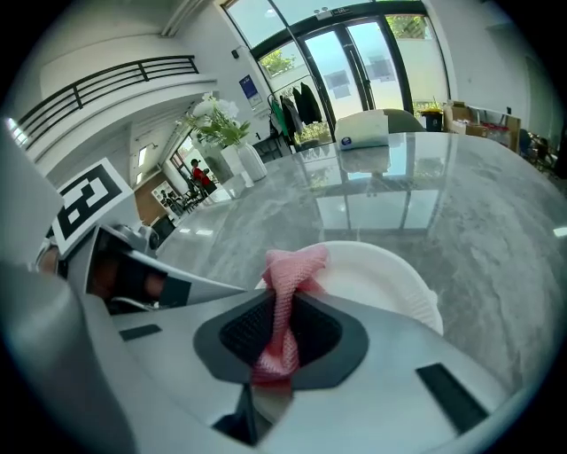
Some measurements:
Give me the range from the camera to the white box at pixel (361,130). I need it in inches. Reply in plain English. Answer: From the lens, the white box at pixel (361,130) is about 10.1 inches away.
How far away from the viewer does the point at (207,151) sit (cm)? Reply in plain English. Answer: The camera sees the point at (207,151) at a depth of 295.3 centimeters.
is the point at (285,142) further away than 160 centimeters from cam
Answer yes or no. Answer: yes
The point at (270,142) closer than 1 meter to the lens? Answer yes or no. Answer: no
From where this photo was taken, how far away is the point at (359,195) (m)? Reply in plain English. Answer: The point at (359,195) has a depth from the camera of 0.172 meters.
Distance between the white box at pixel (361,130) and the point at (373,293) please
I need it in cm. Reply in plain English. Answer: The estimated distance from the point at (373,293) to the white box at pixel (361,130) is 35.0 centimeters.
